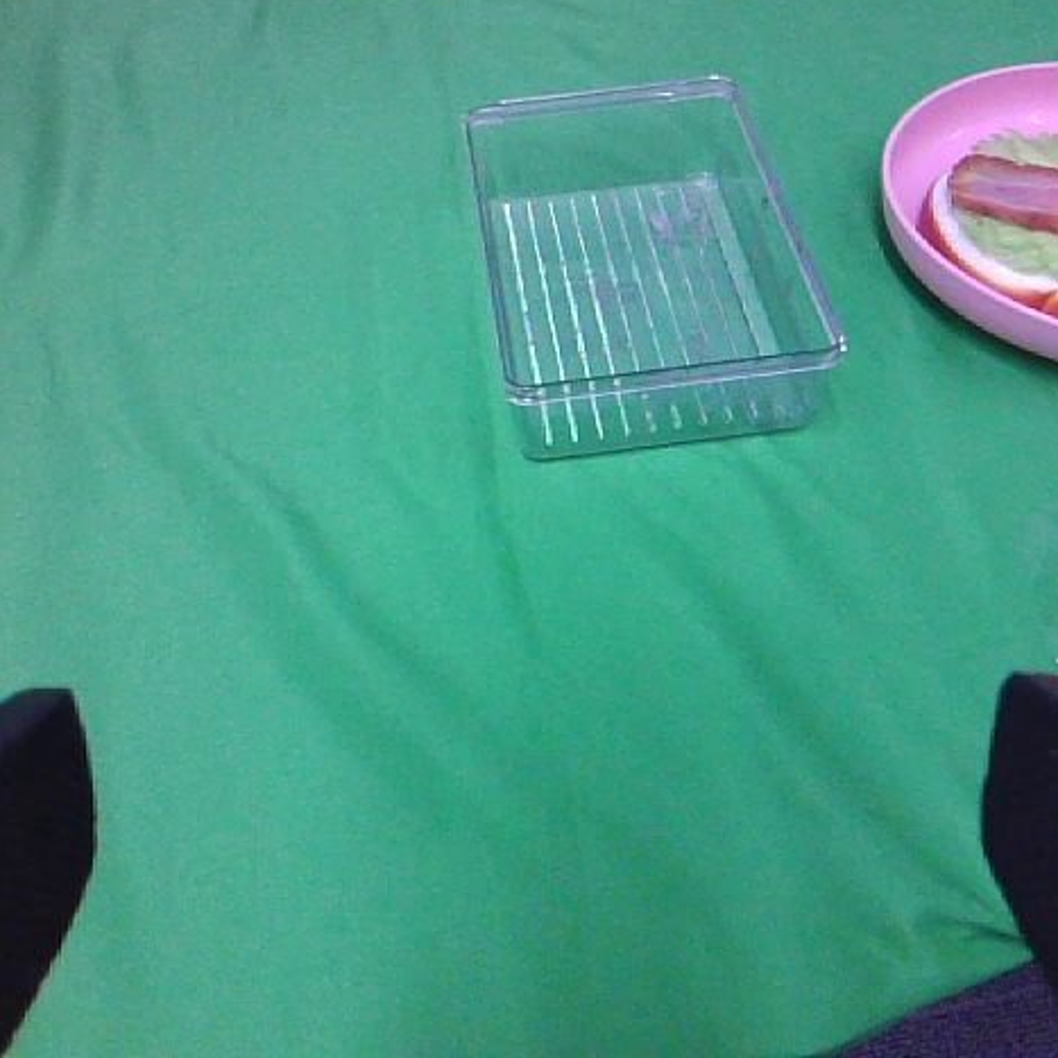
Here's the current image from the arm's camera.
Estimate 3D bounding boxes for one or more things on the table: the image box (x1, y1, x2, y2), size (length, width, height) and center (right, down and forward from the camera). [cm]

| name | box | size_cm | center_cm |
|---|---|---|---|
| clear plastic container | [464, 77, 845, 458] | [19.2, 13.1, 4.7] | [4.7, -12.1, 49.2] |

